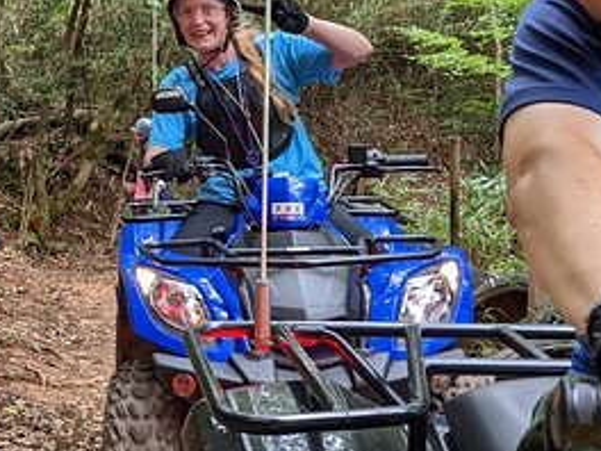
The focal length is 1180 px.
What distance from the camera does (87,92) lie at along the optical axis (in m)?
15.3

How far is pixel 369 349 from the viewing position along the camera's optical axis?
389cm

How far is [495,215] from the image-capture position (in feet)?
31.3

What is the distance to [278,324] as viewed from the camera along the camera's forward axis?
225 cm

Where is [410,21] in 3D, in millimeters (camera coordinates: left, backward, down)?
(-1415, -15216, -2627)

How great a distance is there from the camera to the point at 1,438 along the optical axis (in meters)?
5.31

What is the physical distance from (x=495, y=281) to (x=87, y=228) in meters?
9.43

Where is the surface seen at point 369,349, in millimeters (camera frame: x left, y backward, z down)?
(-220, -3890, 398)

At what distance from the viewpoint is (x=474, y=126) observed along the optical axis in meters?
15.9

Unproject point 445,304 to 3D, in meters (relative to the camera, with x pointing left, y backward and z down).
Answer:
(-0.48, -4.01, 0.26)

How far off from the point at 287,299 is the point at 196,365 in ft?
6.35

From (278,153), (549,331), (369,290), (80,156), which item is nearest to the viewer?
(549,331)

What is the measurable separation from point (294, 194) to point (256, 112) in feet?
2.47

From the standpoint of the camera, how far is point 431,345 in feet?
13.1

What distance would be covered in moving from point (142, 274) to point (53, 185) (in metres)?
11.6

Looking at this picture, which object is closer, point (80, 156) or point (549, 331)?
point (549, 331)

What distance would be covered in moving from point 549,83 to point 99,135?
13.6 m

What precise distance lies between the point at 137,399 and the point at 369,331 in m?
1.75

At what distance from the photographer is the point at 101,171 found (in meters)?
15.4

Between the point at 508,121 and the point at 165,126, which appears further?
the point at 165,126

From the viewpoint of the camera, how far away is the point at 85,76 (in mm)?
15126

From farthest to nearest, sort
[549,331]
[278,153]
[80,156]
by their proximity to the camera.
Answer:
[80,156] > [278,153] > [549,331]

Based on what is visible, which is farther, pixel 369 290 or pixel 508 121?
pixel 369 290
